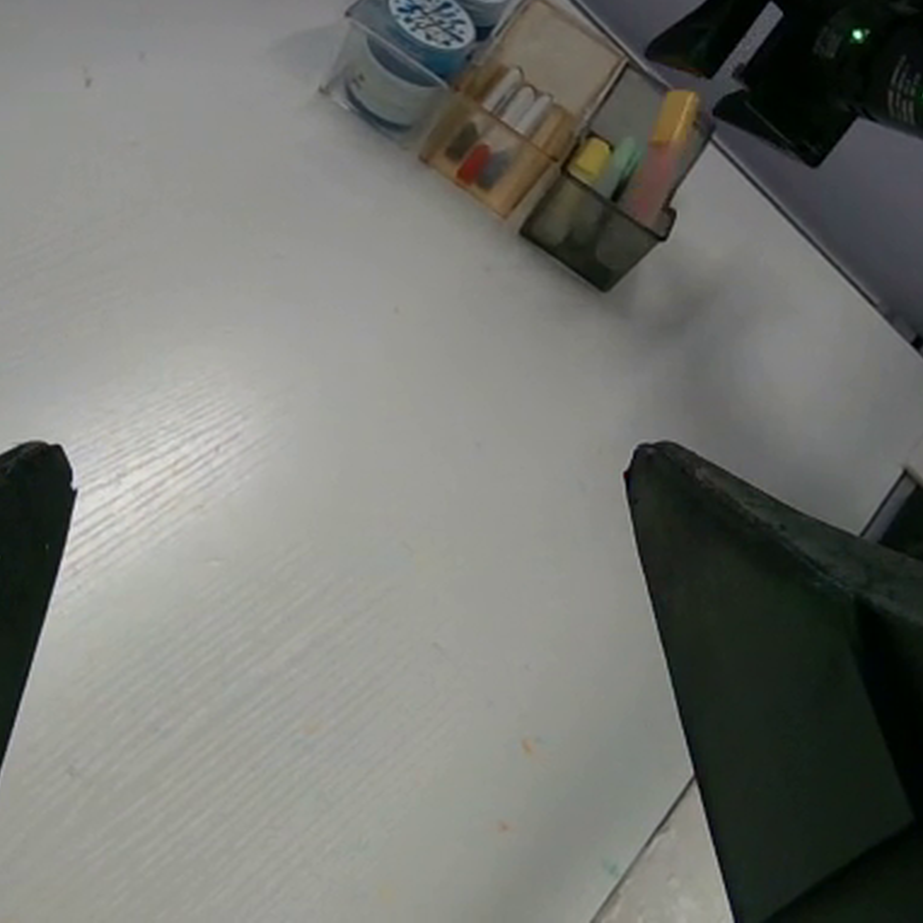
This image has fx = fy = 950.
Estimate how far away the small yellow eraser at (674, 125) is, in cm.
65.5
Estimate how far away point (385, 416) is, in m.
0.511
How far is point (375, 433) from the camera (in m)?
0.502
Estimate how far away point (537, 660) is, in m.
0.468
